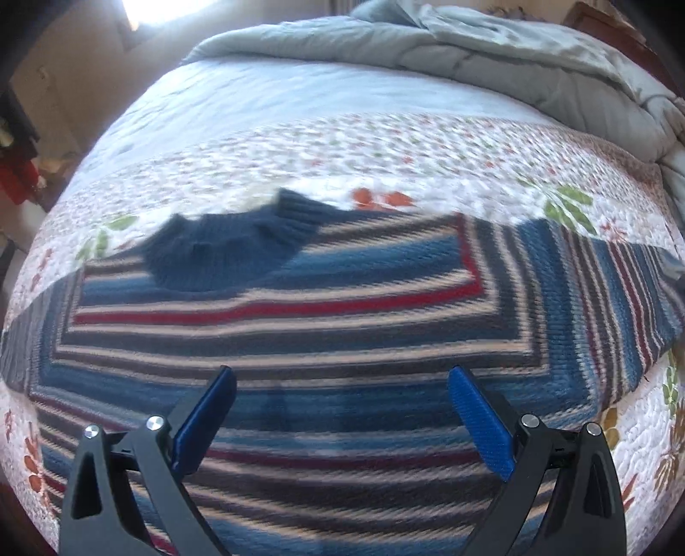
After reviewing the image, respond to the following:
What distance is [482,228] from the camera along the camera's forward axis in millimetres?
201

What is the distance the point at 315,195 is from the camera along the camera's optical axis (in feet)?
0.777

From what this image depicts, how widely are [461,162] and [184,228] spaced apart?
303 millimetres

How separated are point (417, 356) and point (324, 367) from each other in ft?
0.191

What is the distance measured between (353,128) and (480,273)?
249mm

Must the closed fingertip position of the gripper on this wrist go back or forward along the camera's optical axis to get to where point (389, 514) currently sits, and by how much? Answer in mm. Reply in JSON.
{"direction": "back", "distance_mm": 20}

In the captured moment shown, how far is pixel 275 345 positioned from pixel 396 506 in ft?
0.425

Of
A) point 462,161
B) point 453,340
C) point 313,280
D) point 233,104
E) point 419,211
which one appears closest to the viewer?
point 453,340

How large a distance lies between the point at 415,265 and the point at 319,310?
0.078 meters

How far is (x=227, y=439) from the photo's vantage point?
139 mm

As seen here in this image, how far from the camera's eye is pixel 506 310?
16.1 centimetres

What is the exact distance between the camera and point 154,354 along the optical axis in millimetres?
170

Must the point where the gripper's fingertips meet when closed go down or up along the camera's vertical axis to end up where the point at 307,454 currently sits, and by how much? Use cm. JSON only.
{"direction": "down", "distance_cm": 6.2}

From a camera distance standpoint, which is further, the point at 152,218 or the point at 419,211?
the point at 152,218

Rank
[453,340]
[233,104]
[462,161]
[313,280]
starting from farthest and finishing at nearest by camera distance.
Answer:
[233,104], [462,161], [313,280], [453,340]

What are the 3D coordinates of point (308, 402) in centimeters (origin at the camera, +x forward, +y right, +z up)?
(14.8, -2.0, -6.7)

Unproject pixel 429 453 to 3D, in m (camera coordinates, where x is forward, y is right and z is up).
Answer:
(0.126, 0.051, -0.095)

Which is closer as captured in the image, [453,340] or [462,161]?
[453,340]

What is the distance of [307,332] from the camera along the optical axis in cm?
17.2

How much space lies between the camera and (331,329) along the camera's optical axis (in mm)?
171

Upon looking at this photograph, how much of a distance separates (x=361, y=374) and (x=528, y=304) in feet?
0.437

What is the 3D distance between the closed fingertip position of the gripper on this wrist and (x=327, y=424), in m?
0.045

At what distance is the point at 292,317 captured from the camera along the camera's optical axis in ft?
0.580

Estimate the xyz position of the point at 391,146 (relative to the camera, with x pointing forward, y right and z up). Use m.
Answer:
(0.268, 0.058, 0.168)

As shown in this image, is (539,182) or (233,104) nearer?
(539,182)

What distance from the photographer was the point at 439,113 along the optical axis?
1.004 ft

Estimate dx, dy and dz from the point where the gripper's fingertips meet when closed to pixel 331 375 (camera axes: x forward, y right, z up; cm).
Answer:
(2.5, -0.6, -1.7)
